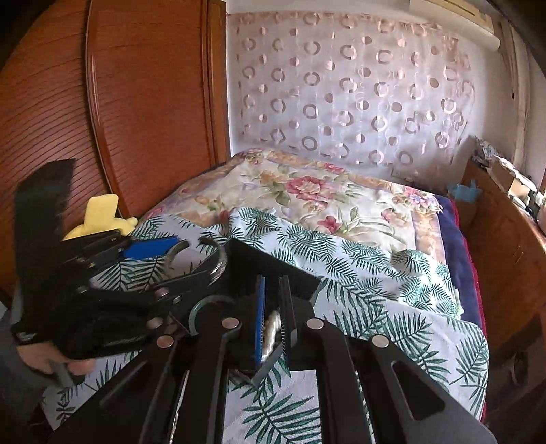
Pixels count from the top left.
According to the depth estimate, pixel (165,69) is 70 centimeters from the camera.
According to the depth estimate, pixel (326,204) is 94 centimeters from the camera.
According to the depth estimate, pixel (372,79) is 128 centimeters from the camera.
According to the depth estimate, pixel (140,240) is 17 centimeters from the camera.
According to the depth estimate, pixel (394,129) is 147 centimeters from the camera.
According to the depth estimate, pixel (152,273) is 29 centimeters from the camera.
